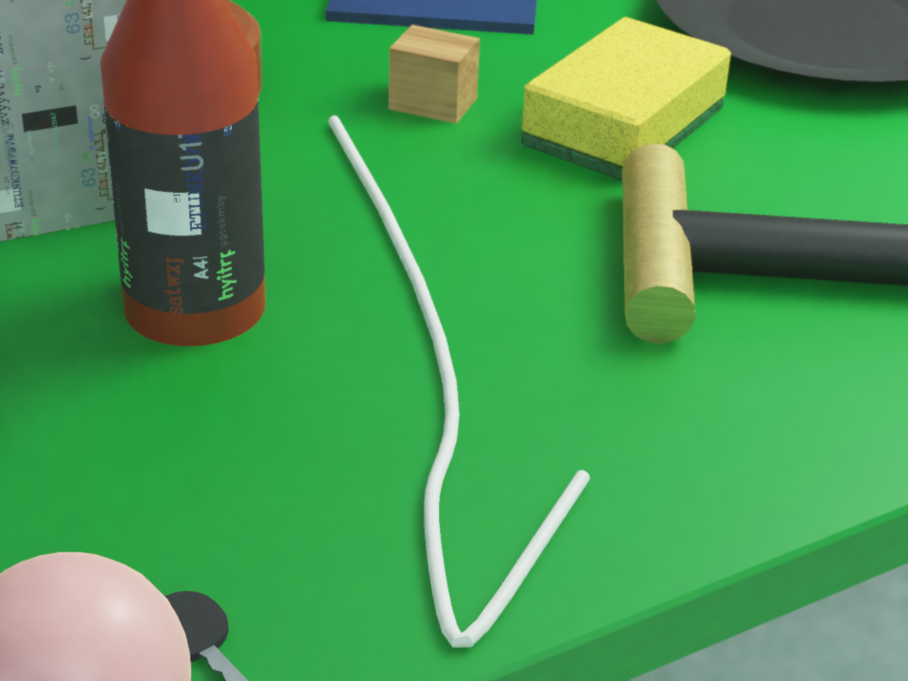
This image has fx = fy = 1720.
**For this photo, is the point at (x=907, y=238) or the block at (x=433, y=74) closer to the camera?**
The point at (x=907, y=238)

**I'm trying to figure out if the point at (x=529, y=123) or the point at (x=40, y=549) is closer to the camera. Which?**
The point at (x=40, y=549)

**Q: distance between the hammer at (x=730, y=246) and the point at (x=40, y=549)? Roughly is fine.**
296 mm

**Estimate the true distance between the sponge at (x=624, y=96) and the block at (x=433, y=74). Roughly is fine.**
91 mm

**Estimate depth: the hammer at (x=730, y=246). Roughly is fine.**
686 mm

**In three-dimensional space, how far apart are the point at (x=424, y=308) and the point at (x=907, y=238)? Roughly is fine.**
195 mm

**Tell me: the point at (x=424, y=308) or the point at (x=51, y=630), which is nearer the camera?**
The point at (x=51, y=630)

